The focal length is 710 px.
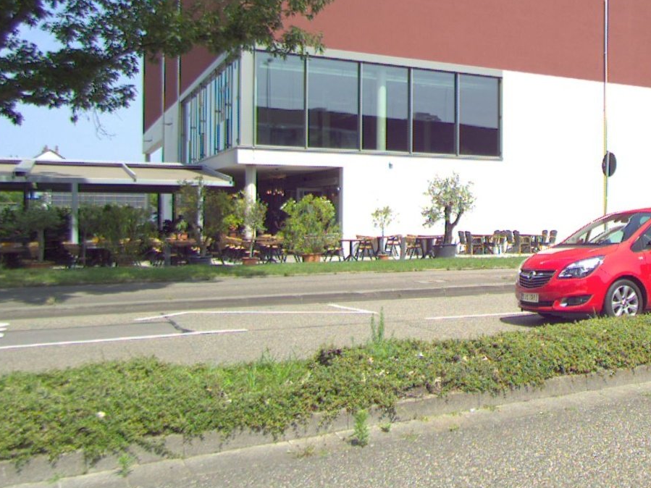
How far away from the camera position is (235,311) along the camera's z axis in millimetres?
11432

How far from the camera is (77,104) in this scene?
61.6 ft

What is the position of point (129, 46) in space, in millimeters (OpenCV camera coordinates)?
(-4333, -4340, 17227)

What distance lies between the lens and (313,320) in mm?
9913

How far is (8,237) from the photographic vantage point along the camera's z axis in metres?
24.2

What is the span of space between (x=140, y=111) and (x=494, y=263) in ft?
142

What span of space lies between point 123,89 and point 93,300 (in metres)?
6.85

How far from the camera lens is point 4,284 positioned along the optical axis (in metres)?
15.0

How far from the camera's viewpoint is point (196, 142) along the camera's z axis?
32.4 m

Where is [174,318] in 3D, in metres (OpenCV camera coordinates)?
(-1.99, 0.97, 10.49)

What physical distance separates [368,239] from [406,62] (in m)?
6.63

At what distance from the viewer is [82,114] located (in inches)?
670

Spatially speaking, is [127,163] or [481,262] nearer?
[481,262]

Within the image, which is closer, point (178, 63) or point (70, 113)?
point (70, 113)

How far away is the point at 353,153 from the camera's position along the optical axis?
26.2m

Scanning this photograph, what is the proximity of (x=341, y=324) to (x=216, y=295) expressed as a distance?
457 centimetres

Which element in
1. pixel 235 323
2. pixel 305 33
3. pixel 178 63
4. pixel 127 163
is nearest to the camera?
pixel 235 323

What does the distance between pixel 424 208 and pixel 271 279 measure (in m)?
9.17

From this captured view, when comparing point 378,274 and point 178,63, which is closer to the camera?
point 378,274

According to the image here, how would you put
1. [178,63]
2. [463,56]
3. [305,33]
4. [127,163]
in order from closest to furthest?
1. [305,33]
2. [463,56]
3. [127,163]
4. [178,63]

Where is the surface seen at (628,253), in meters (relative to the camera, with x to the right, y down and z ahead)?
(3.97, 0.13, 8.85)

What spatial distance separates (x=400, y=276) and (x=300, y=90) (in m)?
11.8

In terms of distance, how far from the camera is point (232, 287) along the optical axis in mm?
13986
